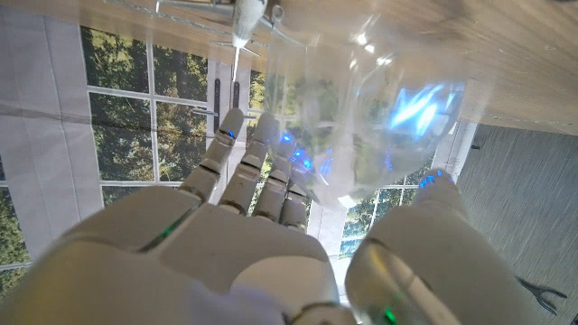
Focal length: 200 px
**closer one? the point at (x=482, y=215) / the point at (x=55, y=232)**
point at (x=55, y=232)

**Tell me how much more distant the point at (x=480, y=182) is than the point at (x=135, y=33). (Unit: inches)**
46.1

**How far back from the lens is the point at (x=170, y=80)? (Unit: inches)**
18.2

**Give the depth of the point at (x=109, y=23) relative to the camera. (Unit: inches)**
12.5

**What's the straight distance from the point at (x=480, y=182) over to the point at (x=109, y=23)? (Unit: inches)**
83.3

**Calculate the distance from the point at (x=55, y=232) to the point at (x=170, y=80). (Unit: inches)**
16.8

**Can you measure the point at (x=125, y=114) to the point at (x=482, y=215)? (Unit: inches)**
84.0

